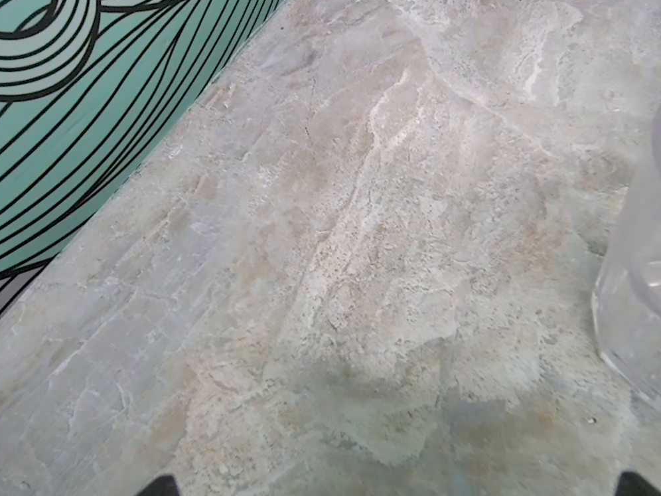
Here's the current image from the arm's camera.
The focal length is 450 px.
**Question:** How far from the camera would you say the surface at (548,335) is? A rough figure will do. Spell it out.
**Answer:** eighteen centimetres

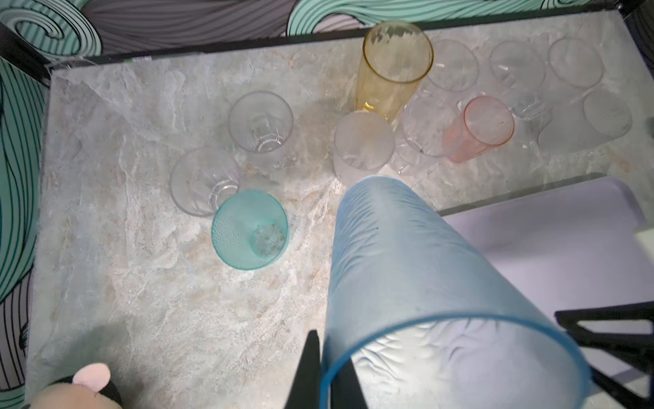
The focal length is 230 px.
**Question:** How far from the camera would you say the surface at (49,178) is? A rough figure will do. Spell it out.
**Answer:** thirty-six centimetres

